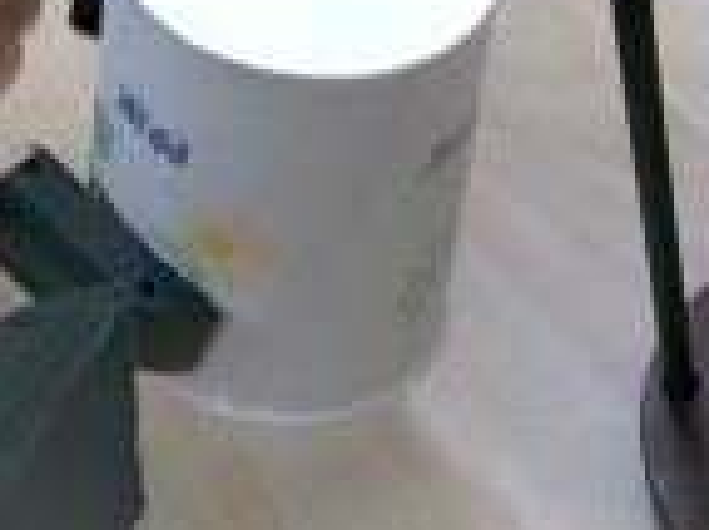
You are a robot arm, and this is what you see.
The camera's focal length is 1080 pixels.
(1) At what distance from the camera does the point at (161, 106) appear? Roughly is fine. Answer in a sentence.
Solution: The range from the camera to the point at (161, 106) is 15 centimetres.
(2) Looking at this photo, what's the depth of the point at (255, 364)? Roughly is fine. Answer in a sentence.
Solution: The camera is separated from the point at (255, 364) by 18 centimetres.
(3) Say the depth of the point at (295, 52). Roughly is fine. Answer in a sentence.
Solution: The scene depth at the point at (295, 52) is 14 centimetres.
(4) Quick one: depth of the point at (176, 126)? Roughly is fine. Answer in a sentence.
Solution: The camera sees the point at (176, 126) at a depth of 15 centimetres.
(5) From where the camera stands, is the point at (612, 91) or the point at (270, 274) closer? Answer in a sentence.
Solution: The point at (612, 91) and the point at (270, 274) differ in depth, and the closer of them is the point at (270, 274).
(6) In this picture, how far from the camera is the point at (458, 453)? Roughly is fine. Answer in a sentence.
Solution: Along the camera's viewing axis, the point at (458, 453) is 25 centimetres out.
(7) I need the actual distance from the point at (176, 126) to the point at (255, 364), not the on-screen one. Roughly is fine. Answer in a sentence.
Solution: The 3D distance between the point at (176, 126) and the point at (255, 364) comes to 4 centimetres.
